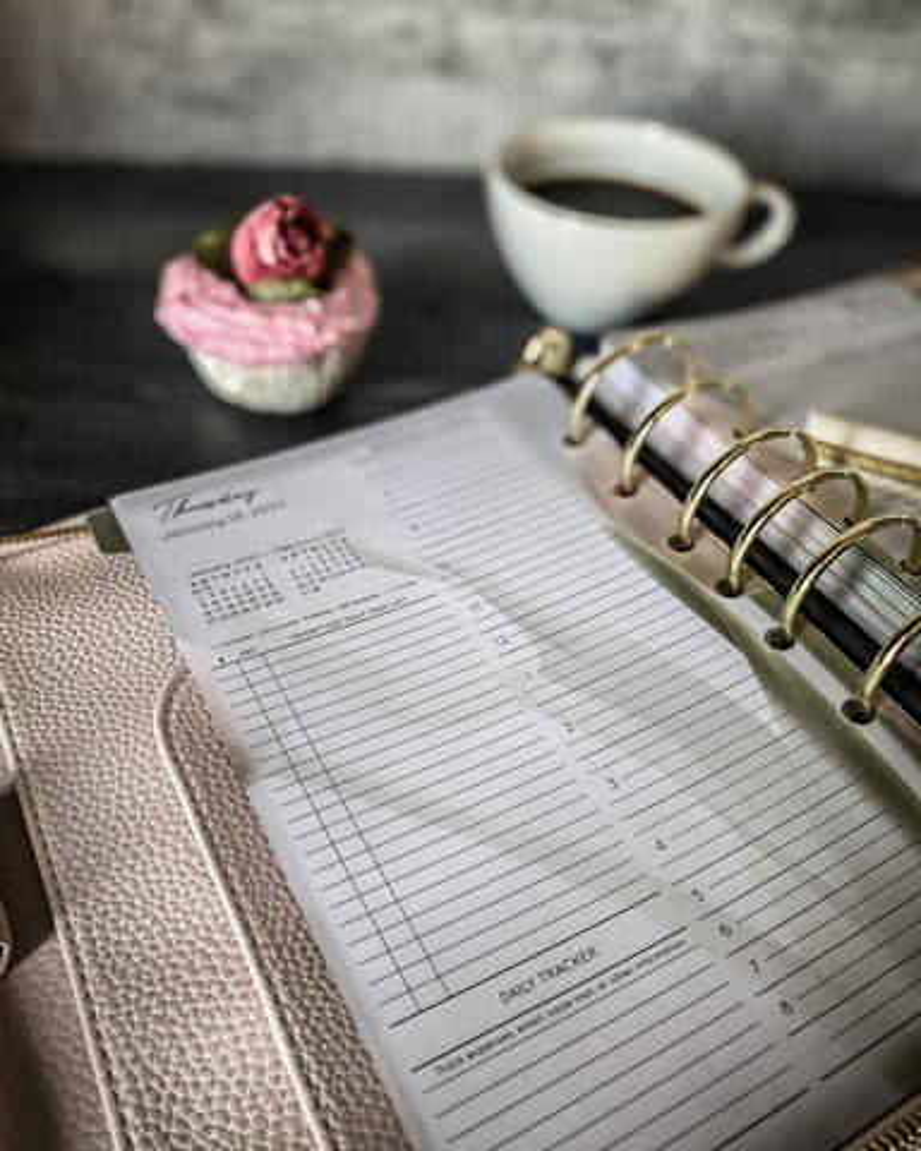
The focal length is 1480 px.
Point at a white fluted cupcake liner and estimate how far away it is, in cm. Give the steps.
Location: (281, 380)
Edge pixels: (207, 384), (353, 368)
Span in the image = √((353 − 207)² + (384 − 368)²) = 147 px
True span ≈ 4.9 cm
Distance from the camera = focal length × true span ÷ span in the image = 1480 × 4.9 ÷ 147 = 49.3 cm
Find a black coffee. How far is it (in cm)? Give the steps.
Location: (612, 197)
Edge pixels: (526, 185), (699, 209)
Span in the image = √((699 − 526)² + (209 − 185)²) = 175 px
True span ≈ 6.6 cm
Distance from the camera = focal length × true span ÷ span in the image = 1480 × 6.6 ÷ 175 = 55.8 cm
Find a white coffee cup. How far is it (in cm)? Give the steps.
Location: (624, 245)
Edge pixels: (492, 221), (795, 212)
Span in the image = √((795 − 492)² + (221 − 212)²) = 303 px
True span ≈ 10.9 cm
Distance from the camera = focal length × true span ÷ span in the image = 1480 × 10.9 ÷ 303 = 53.2 cm
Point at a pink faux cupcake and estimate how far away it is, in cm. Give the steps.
Location: (272, 308)
Edge pixels: (157, 317), (377, 300)
Span in the image = √((377 − 157)² + (317 − 300)²) = 221 px
True span ≈ 7.1 cm
Distance from the camera = focal length × true span ÷ span in the image = 1480 × 7.1 ÷ 221 = 47.5 cm
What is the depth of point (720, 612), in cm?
40.9
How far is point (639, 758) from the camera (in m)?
0.381
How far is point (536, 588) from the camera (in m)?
0.417
